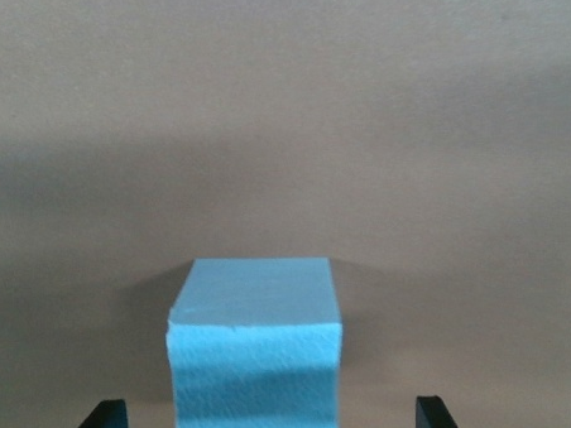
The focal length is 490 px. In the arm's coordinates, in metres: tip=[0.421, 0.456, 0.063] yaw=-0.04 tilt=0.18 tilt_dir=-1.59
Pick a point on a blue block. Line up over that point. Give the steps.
Blue block: at (258, 359)
Spot straight below the gripper: (272, 407)
Gap right in the image ≈ -0.003 m
Gap up in the image ≈ 0.024 m
Image right, in the arm's axes = (cos(yaw), sin(yaw)) = (cos(-0.04), sin(-0.04)) = (0.999, -0.040)
Image up, in the arm's axes = (-sin(yaw), cos(yaw)) = (0.040, 0.999)
Move = gap right · image right + gap up · image up = -0.003 · (0.999, -0.040) + 0.024 · (0.040, 0.999) = (-0.002, 0.024) m
Target = tip + move = (0.421, 0.456) + (-0.002, 0.024) = (0.419, 0.480) m
Length of the move = √((-0.002)² + 0.024²) = 0.024 m
Already lined up (within 0.02 m)? 0.024 ≥ 0.02, so no
